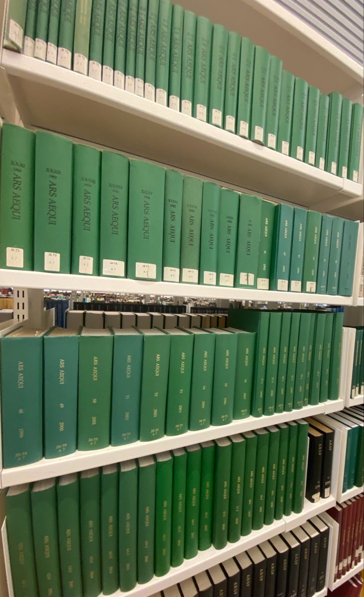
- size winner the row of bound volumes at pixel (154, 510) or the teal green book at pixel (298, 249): row of bound volumes
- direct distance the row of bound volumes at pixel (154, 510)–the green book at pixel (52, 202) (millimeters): 715
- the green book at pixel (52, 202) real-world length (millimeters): 259
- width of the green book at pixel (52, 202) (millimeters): 71
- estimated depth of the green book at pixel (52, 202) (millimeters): 557
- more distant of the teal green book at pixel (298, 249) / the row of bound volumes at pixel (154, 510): teal green book
